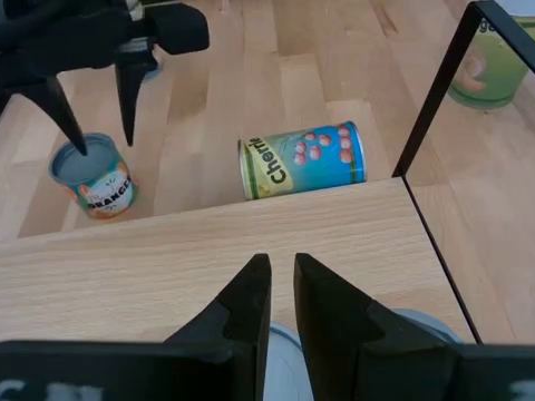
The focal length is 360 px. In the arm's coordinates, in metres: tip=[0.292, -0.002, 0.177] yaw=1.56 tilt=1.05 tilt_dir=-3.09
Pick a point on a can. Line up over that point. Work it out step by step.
Can: at (311, 159)
Spot straight below the gripper: (288, 354)
Error right in the image ≈ 0.029 m
Error up in the image ≈ 0.155 m
Image right, in the arm's axes = (cos(yaw), sin(yaw)) = (cos(1.56), sin(1.56)) = (0.011, 1.000)
Image up, in the arm's axes = (-sin(yaw), cos(yaw)) = (-1.000, 0.011)
Move = error right × image right + error up × image up = 0.029 × (0.011, 1.000) + 0.155 × (-1.000, 0.011) = (-0.155, 0.031) m
Target = tip + move = (0.292, -0.002) + (-0.155, 0.031) = (0.137, 0.029) m
Distance to move = √((-0.155)² + 0.031²) = 0.158 m
Lined up before the move (within 0.02 m)? 0.158 ≥ 0.02, so no
